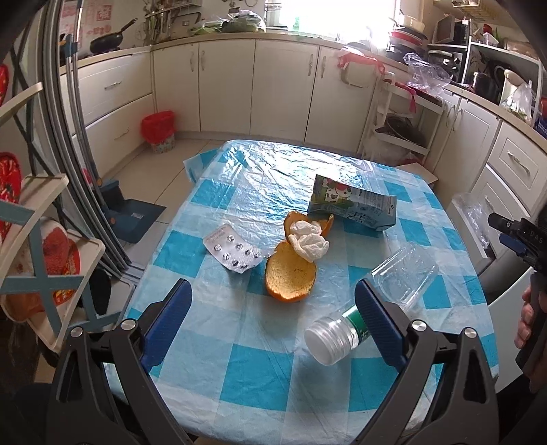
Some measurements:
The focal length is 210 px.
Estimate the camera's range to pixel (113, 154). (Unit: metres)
0.956
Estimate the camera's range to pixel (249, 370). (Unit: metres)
0.148
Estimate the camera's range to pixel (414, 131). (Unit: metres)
0.961
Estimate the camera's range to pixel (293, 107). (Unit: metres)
1.171
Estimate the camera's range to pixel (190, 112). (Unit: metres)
1.250
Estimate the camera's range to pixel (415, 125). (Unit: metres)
1.018
